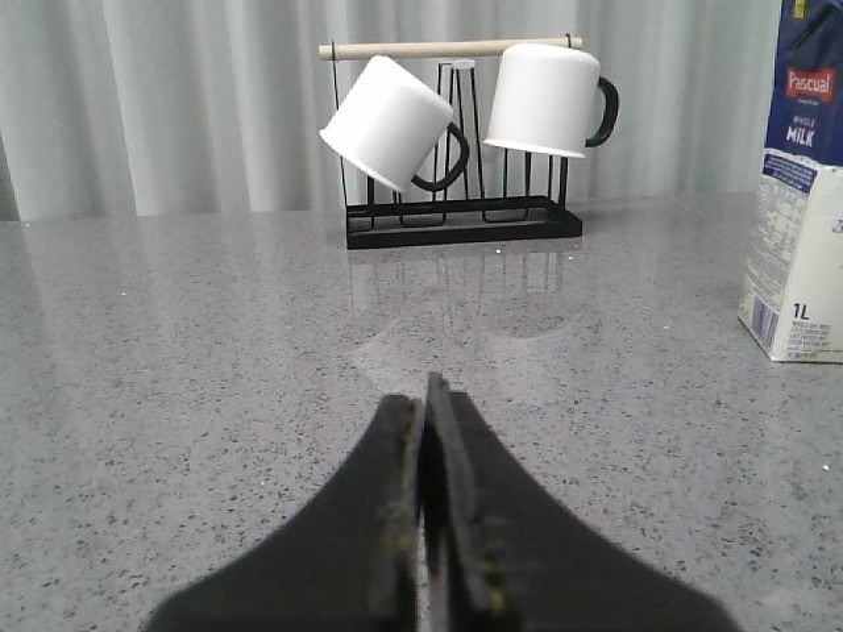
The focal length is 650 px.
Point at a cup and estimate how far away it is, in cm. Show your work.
Position in the image: (390, 119)
Edges: (370, 176), (433, 92)
Size in pixels = sqrt((433 - 370)^2 + (176 - 92)^2) = 105 px
True size ≈ 8.5 cm
Depth = focal length * true size / size in pixels = 650 * 8.5 / 105 = 52.6 cm
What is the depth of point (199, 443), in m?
0.302
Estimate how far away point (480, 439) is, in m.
0.090
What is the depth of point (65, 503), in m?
0.263
